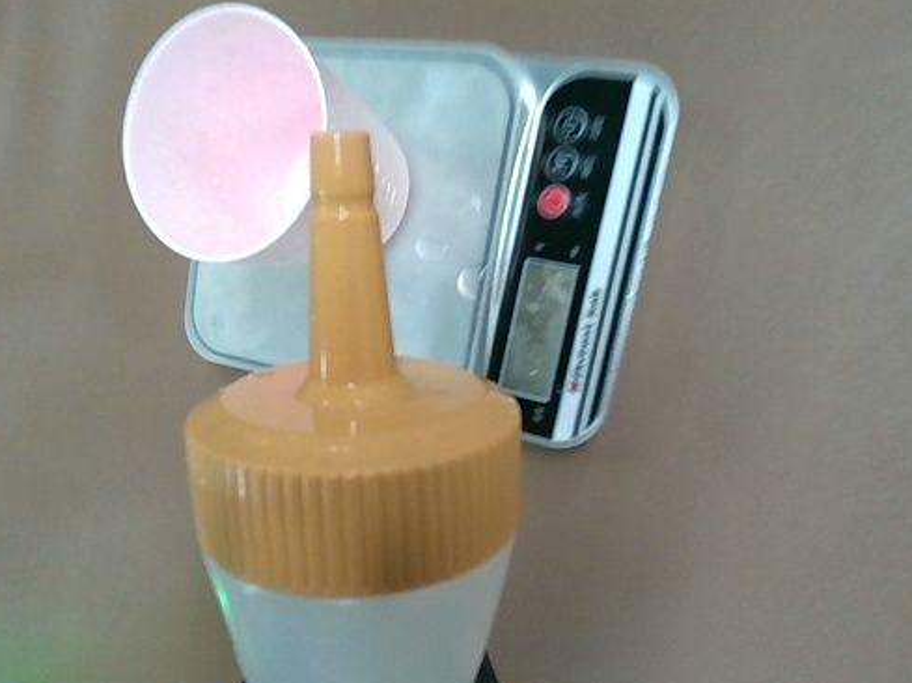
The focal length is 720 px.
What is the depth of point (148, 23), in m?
0.375
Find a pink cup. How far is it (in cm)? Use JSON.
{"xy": [228, 99], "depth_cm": 24.3}
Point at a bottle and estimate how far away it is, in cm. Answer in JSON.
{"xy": [357, 469], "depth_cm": 8.4}
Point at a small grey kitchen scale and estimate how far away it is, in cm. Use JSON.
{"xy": [513, 258], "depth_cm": 28.9}
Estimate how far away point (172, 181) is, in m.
0.240
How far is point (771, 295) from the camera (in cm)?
27.4
